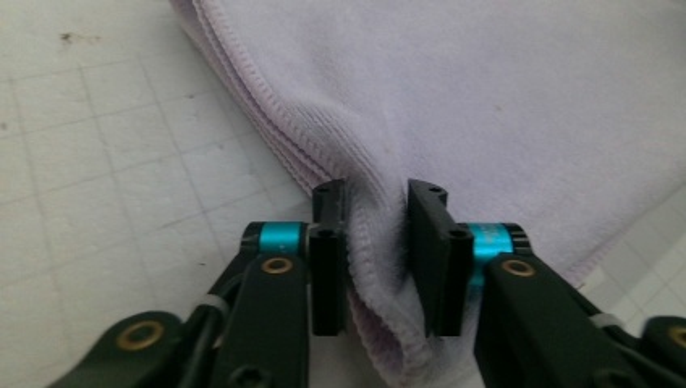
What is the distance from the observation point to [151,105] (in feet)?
0.404

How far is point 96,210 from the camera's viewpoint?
3.97 inches

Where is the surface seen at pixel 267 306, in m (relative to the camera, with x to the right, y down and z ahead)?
(-0.013, 0.019, 0.060)

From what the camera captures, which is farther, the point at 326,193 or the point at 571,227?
the point at 571,227

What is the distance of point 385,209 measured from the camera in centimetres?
9.4

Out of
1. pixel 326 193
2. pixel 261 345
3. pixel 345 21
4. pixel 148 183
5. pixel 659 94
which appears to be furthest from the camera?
pixel 659 94

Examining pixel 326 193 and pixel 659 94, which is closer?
pixel 326 193

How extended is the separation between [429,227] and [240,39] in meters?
0.090

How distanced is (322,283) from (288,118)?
1.99 inches

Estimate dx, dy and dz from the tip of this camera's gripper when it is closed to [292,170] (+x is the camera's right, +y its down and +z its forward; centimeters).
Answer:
(-2.5, -1.4, -0.8)

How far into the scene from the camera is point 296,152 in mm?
103

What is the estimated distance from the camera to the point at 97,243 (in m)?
0.096

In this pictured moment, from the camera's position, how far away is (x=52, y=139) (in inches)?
4.29

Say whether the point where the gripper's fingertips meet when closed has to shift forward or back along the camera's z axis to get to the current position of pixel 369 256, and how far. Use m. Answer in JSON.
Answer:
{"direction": "back", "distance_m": 0.028}

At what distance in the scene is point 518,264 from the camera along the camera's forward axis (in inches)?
2.76

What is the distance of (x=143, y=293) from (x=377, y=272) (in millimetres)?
62

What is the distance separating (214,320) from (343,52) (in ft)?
0.385

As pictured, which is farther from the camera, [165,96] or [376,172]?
[165,96]

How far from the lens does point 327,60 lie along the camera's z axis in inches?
5.36

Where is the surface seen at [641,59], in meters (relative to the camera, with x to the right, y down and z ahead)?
(0.171, -0.078, 0.200)

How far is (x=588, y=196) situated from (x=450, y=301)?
0.091m

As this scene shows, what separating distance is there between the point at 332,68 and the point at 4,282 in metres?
0.116

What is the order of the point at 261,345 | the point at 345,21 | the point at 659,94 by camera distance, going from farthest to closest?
1. the point at 659,94
2. the point at 345,21
3. the point at 261,345

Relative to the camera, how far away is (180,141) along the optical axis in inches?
4.66

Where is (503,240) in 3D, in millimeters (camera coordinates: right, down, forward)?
(36, 10, 79)

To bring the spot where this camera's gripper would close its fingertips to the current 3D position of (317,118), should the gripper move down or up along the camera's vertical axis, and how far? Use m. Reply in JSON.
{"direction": "up", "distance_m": 0.029}

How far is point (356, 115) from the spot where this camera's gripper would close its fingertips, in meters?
0.034
